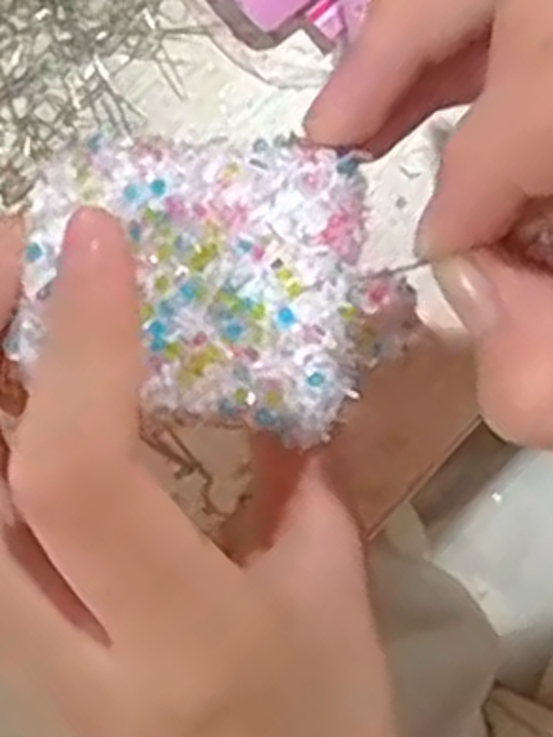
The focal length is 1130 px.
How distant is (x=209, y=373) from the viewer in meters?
0.179

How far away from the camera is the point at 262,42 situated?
0.285 m

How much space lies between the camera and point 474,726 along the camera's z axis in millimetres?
398

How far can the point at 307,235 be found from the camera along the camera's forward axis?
0.586 ft

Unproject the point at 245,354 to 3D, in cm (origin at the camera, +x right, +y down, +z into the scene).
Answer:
(-0.5, -0.2, 17.8)

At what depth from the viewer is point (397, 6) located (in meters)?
0.175

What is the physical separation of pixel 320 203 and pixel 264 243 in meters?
0.011

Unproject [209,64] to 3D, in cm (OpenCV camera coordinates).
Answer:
(-1.7, -7.7, 28.3)

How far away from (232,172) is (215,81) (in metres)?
0.107

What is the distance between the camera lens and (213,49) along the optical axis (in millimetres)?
284

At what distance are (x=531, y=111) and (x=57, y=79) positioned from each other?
160 mm

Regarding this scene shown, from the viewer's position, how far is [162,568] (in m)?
0.169

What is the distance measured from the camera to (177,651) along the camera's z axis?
173 mm

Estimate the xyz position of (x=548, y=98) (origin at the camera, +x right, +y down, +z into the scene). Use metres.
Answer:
(0.035, -0.035, 0.149)

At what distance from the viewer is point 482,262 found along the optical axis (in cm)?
17.1

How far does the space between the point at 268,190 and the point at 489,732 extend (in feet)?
0.905
